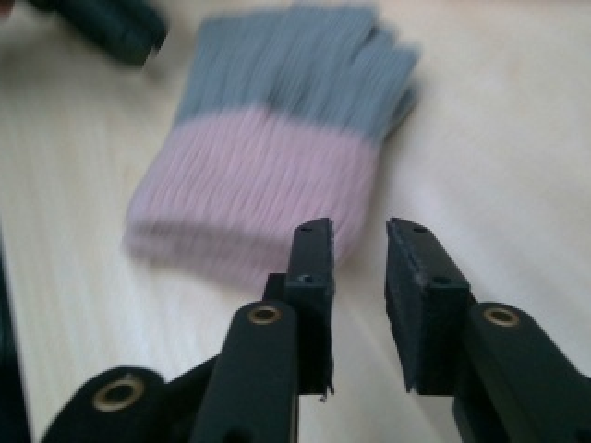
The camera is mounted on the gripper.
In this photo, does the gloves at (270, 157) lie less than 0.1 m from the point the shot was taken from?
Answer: No.
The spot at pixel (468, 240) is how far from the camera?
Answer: Roughly 0.146 m.
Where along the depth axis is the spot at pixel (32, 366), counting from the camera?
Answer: Roughly 0.163 m.
